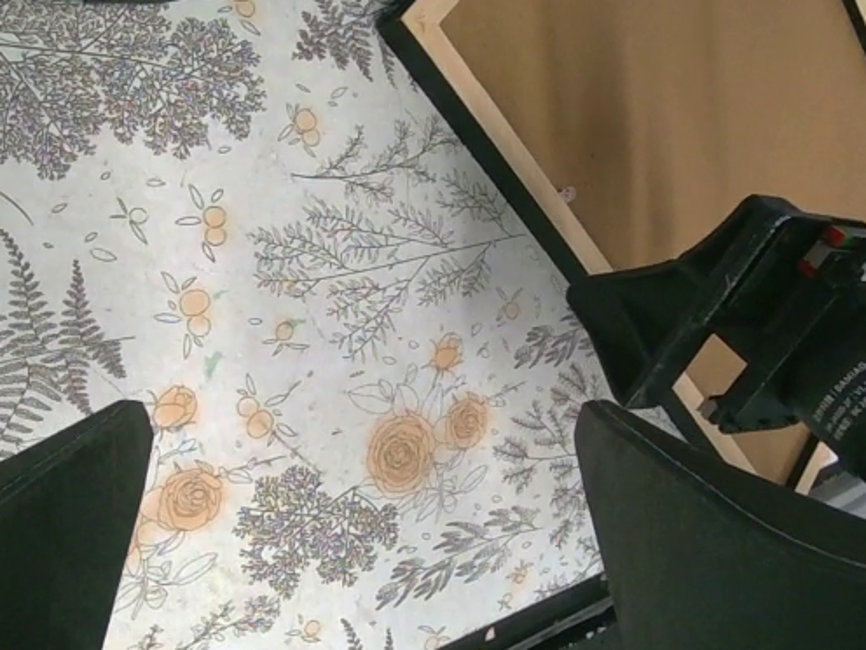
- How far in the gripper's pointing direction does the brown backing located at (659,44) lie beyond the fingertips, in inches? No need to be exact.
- 13 in
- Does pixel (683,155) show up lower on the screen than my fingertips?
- No
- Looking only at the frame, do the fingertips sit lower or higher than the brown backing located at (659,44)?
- Lower
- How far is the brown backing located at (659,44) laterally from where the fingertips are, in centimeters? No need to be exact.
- 17 cm to the right
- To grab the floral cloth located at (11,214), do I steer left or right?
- Left
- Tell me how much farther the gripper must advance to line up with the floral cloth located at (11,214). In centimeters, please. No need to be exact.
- 12 cm
